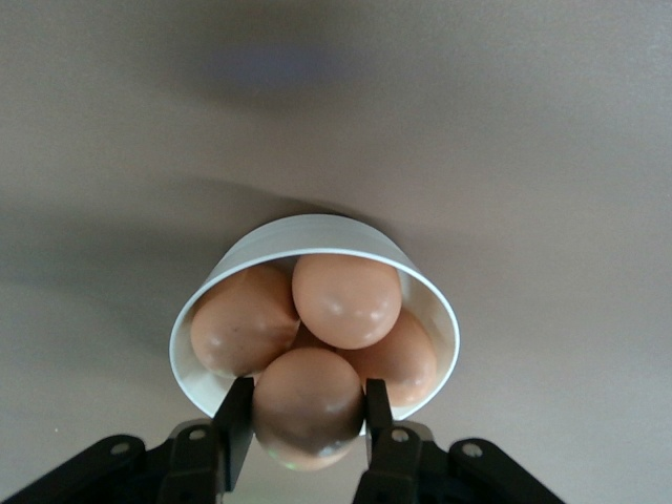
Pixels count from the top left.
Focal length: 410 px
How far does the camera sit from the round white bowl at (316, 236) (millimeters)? In camera coordinates, the round white bowl at (316, 236) has a depth of 150 mm.
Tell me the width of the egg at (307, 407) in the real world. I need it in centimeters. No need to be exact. From the image, the width of the egg at (307, 407) is estimated at 4 cm.
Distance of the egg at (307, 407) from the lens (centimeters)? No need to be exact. The egg at (307, 407) lies at roughly 13 cm from the camera.
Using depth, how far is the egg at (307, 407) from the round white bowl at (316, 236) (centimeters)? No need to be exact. The distance from the egg at (307, 407) to the round white bowl at (316, 236) is 6 cm.
